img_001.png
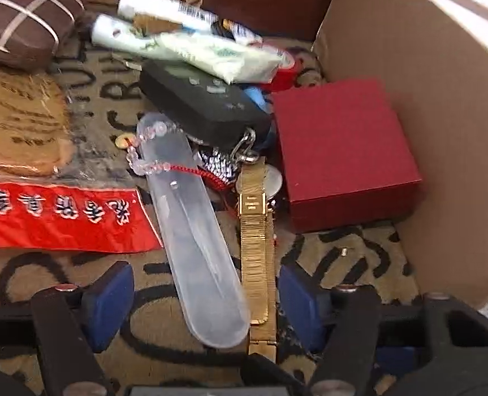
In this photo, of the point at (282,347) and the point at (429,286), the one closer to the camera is the point at (282,347).
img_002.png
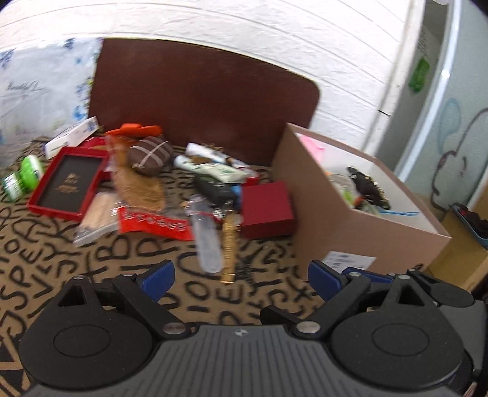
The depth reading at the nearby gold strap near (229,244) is 302 mm.
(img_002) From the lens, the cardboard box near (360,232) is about 224 mm away.
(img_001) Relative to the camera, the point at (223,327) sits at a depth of 173 mm.
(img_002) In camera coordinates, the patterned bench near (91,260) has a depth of 216 mm.
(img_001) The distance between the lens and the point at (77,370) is 66 mm.
